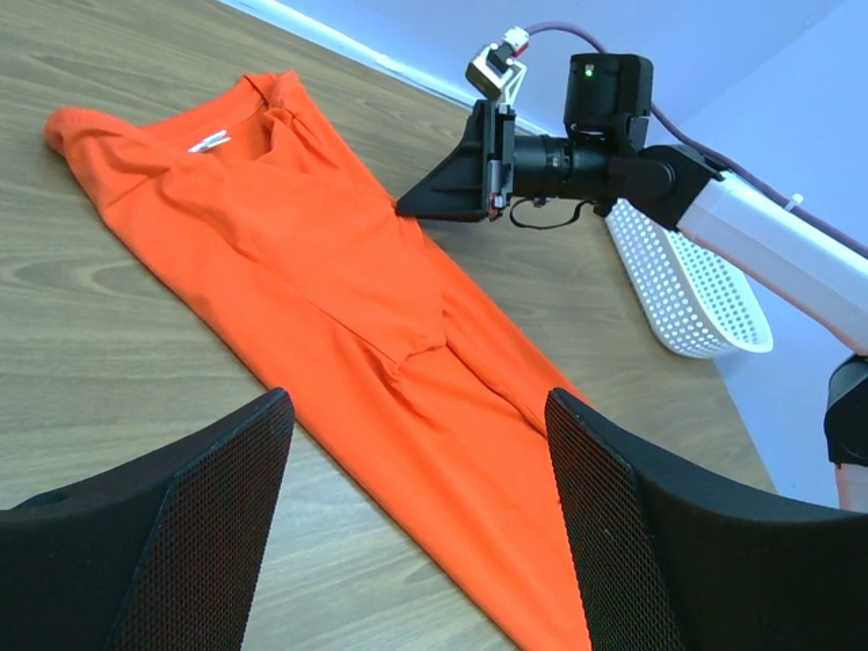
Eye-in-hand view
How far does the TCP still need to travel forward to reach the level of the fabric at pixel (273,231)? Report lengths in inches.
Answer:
around 8.8 inches
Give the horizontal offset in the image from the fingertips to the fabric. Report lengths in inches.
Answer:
left by 4.5 inches
